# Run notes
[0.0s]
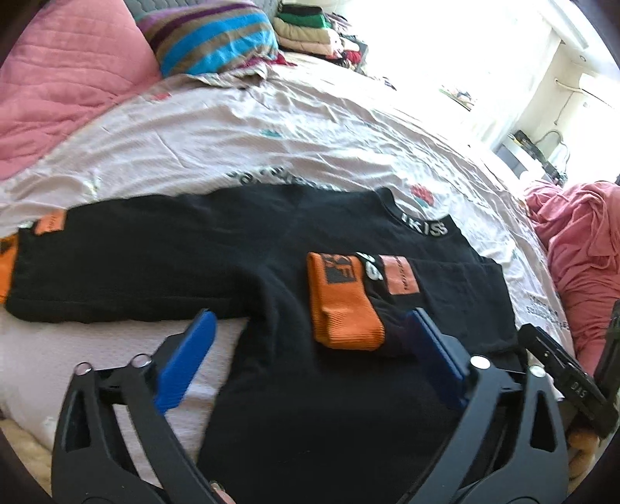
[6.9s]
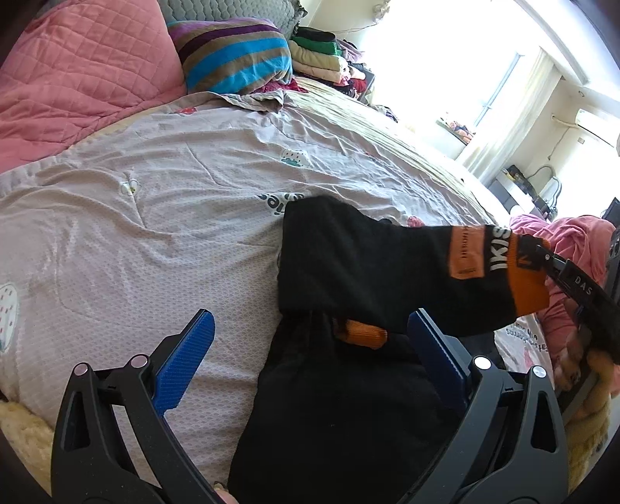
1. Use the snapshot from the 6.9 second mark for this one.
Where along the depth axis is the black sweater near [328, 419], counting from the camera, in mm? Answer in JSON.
{"estimate_mm": 148}
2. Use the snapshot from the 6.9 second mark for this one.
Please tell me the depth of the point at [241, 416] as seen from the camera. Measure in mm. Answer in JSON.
{"estimate_mm": 138}
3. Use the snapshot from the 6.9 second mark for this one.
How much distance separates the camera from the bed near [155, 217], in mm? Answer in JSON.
{"estimate_mm": 226}
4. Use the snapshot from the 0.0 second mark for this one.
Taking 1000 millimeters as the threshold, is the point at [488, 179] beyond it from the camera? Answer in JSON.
{"estimate": false}
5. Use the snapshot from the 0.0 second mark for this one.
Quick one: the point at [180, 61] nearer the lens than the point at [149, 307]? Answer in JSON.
{"estimate": false}
